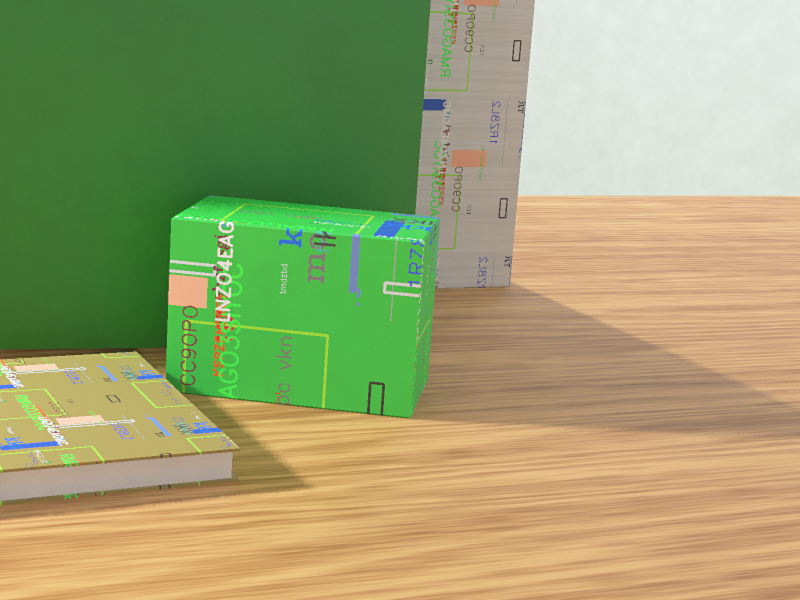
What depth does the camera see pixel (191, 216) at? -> Around 583 millimetres
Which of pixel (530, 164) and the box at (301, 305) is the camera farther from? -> Pixel (530, 164)
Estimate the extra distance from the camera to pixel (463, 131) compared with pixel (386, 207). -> Around 121 millimetres
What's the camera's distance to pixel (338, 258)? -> Around 574 millimetres
